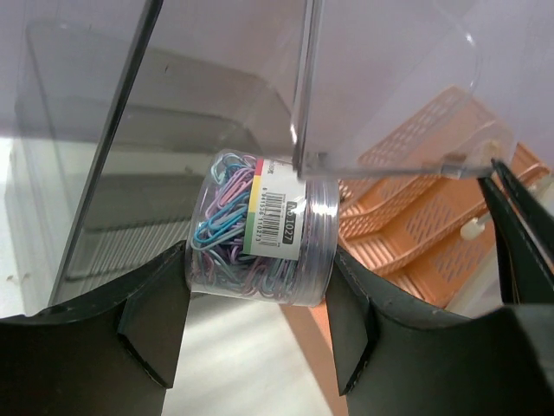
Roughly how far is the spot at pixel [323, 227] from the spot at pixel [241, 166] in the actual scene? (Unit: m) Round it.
around 0.04 metres
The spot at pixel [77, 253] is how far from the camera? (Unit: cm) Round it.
around 18 centimetres
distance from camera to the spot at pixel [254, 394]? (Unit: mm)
around 326 millimetres
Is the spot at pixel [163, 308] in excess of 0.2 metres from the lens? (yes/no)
no
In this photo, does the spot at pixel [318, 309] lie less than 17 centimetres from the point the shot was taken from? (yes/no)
no
